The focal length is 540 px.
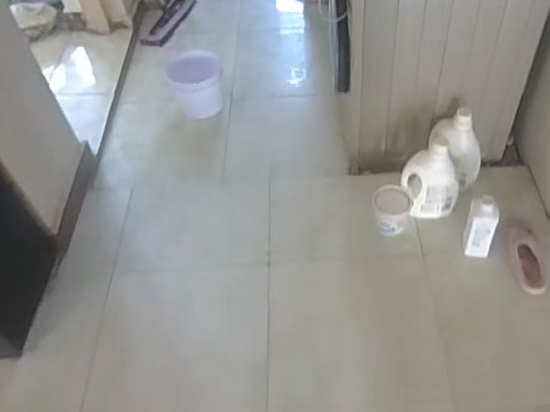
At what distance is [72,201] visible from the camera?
196.4 centimetres

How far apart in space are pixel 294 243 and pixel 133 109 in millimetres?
932

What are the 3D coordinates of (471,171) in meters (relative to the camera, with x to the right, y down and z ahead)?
(0.663, -0.116, 1.761)

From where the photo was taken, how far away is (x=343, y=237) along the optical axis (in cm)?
179.6

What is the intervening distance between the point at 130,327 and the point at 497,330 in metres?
1.088

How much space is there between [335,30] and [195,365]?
108.9 centimetres

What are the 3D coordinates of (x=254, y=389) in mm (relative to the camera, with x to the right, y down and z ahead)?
(-48, 497, 1527)

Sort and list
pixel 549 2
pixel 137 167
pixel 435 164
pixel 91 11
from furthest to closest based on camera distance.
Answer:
pixel 91 11 > pixel 137 167 > pixel 435 164 > pixel 549 2

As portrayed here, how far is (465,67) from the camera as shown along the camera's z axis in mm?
1581

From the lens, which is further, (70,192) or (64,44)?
(64,44)

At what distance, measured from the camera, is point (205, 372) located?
62.46 inches

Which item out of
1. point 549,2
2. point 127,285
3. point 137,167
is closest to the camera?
point 549,2

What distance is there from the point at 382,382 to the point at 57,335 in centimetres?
95.4

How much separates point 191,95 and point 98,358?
1033 millimetres

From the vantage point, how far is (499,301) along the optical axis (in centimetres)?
160.1

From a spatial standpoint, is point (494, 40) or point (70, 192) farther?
point (70, 192)

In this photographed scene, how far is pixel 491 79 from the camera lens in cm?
160.9

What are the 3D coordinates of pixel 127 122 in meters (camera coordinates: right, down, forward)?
(-0.583, -0.340, 2.237)

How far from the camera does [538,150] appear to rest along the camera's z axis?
1.725 meters

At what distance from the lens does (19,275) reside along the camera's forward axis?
1693mm

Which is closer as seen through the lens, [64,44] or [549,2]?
[549,2]

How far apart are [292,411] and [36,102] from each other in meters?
1.193

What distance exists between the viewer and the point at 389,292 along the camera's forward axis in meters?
1.643
